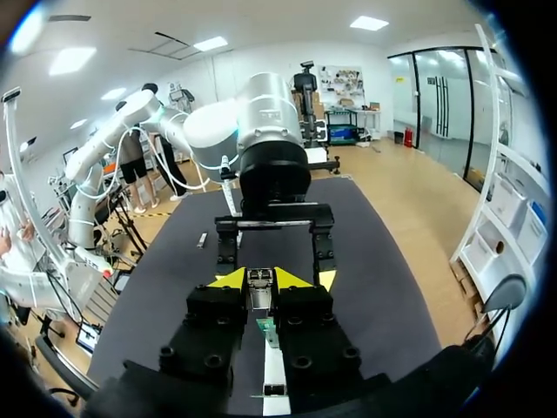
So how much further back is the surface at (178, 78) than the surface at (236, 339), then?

2.88 m.

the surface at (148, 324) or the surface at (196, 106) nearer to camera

The surface at (148, 324).

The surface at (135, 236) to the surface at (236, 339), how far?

2.15 m.

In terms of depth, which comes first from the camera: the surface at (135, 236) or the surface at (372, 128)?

The surface at (135, 236).

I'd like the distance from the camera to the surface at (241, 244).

0.45 m.

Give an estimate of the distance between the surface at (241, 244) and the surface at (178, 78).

4.15 m.

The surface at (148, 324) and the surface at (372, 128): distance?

4.62 m.

